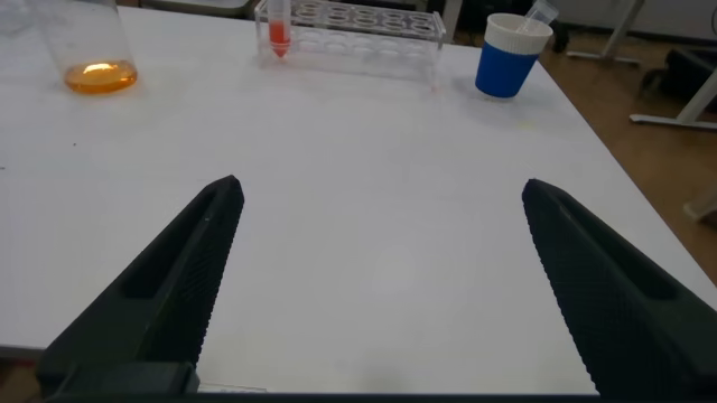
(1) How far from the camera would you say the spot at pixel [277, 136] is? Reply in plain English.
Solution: The z-distance from the camera to the spot at pixel [277, 136] is 38.6 centimeters.
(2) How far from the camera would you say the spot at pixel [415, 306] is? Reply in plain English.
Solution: The z-distance from the camera to the spot at pixel [415, 306] is 25.8 centimeters.
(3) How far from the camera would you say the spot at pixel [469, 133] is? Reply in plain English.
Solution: The z-distance from the camera to the spot at pixel [469, 133] is 42.6 centimeters.
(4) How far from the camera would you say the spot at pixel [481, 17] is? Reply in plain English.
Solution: The z-distance from the camera to the spot at pixel [481, 17] is 285.0 centimeters.
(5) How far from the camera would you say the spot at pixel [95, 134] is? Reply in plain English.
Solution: The z-distance from the camera to the spot at pixel [95, 134] is 35.8 centimeters.
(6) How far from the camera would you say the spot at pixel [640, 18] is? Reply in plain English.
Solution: The z-distance from the camera to the spot at pixel [640, 18] is 317.2 centimeters.
